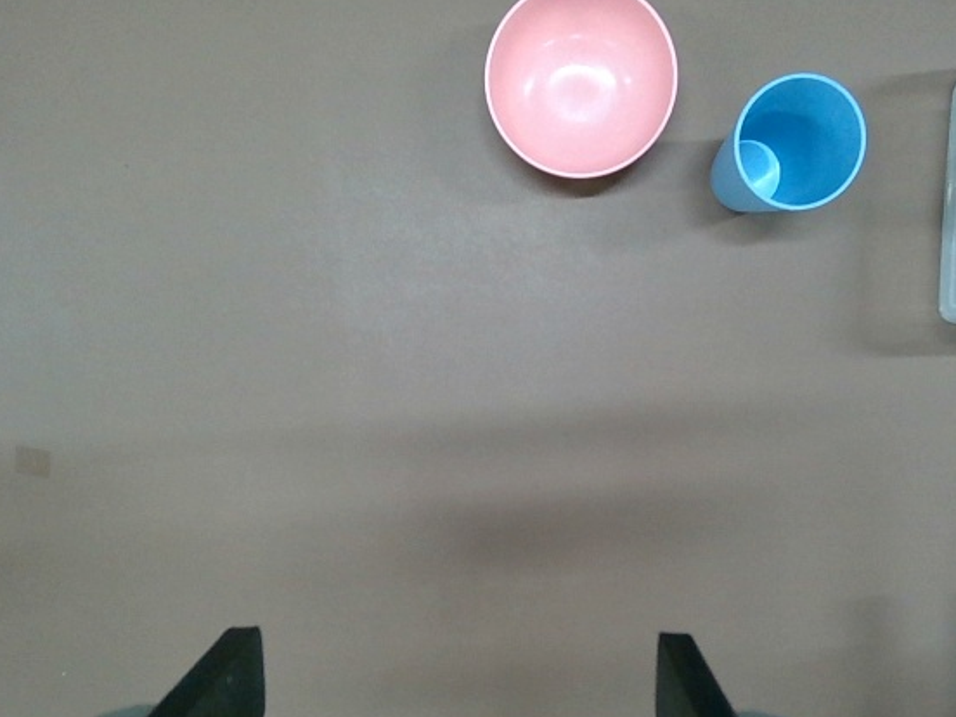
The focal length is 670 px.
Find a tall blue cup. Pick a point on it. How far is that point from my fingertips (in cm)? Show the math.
Where the fingertips would meet: at (466, 646), depth ~ 16.4 cm
Tall blue cup: at (795, 144), depth ~ 49.0 cm
Ahead = object depth - fingertip depth = 49.0 - 16.4 = 32.6 cm
Right of the fingertips ~ 22.1 cm
Down from the fingertips ~ -25.0 cm
Distance = sqrt(ahead**2 + right**2 + down**2) = sqrt(32.6**2 + 22.1**2 + (-25.0)**2) = 46.6 cm
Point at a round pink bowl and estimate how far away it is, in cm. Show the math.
Pixel: (581, 58)
Opposite edges: (485, 81), (676, 81)
Apparent size = 676 - 485 = 191 px
Actual size ~ 13.5 cm
Depth = focal length * actual size / apparent size = 670 * 13.5 / 191 = 47.4 cm
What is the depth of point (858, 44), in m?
0.51
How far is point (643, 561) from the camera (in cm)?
56.6
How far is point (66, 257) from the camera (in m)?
0.54
